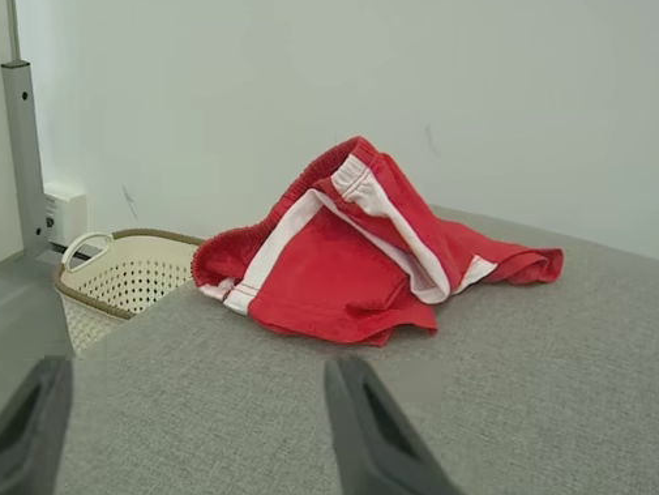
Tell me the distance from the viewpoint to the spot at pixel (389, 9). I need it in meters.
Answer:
0.723 meters.
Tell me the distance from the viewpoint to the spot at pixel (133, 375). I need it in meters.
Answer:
0.337 meters.
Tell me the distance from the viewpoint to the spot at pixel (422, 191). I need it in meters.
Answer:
0.760 meters.
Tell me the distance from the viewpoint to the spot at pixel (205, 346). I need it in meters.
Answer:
0.360 meters.
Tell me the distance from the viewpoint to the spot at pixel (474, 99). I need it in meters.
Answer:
0.716 meters.
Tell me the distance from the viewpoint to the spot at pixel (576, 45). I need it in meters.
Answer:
0.669 meters.
